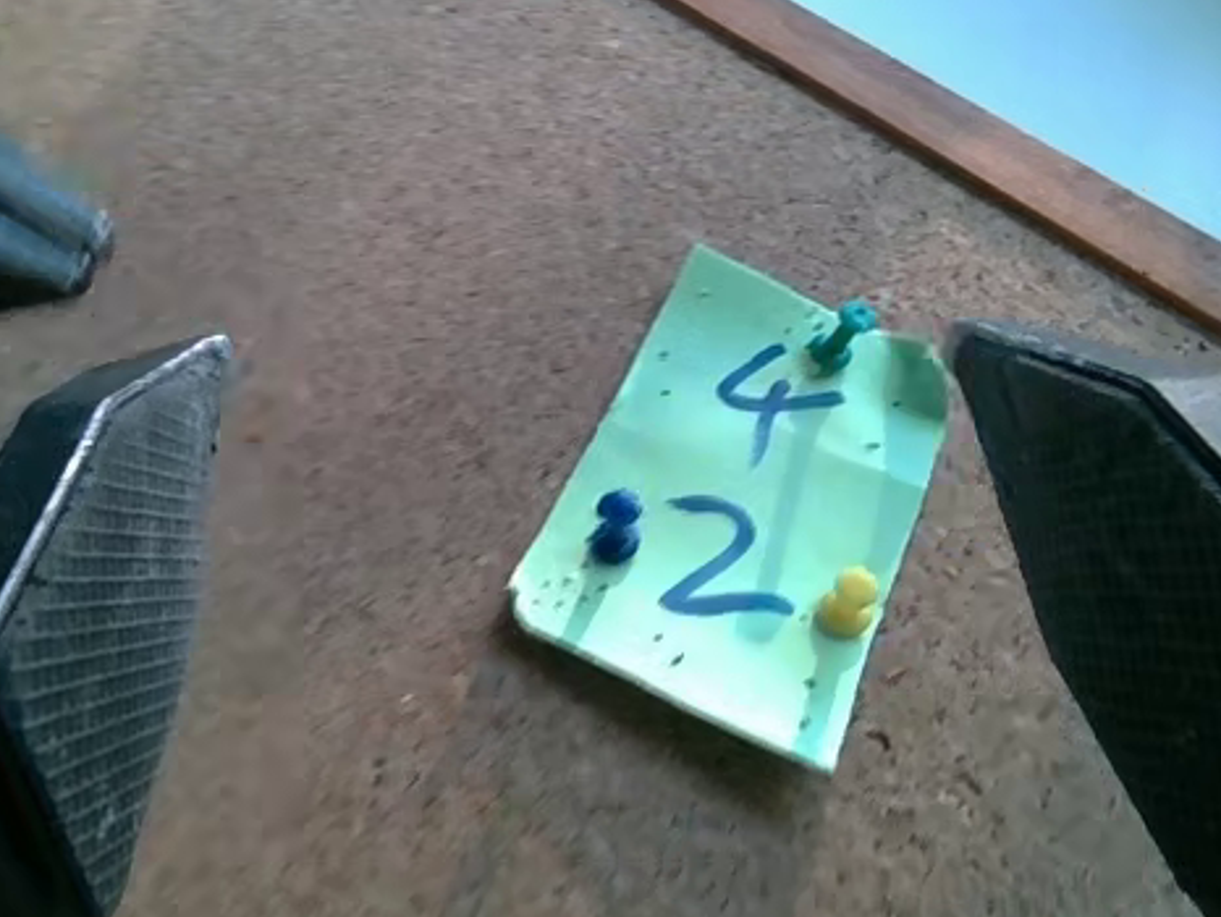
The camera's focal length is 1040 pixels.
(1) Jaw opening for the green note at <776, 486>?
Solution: ~5.0 cm
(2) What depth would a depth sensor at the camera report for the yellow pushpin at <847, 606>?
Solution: ~15.1 cm
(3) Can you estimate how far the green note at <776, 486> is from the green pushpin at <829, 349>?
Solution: ~2.7 cm
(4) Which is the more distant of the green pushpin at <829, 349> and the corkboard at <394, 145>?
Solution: the corkboard
